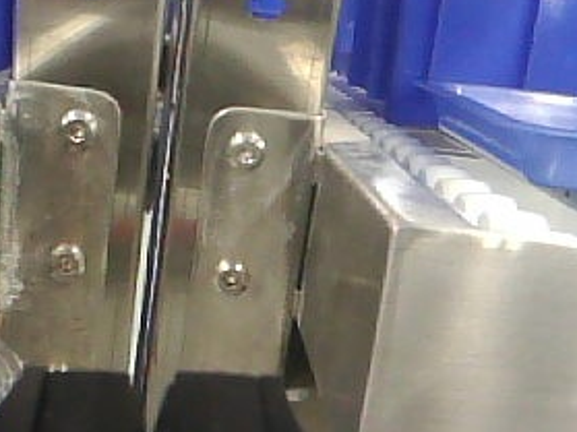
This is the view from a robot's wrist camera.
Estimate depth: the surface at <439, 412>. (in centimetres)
24.4 cm

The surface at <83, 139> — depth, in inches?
13.4 in

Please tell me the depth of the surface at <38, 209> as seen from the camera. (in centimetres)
34.8 cm

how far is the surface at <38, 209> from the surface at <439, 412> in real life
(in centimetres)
16.6 cm

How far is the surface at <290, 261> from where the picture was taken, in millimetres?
366 mm

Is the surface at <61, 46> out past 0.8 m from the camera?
No

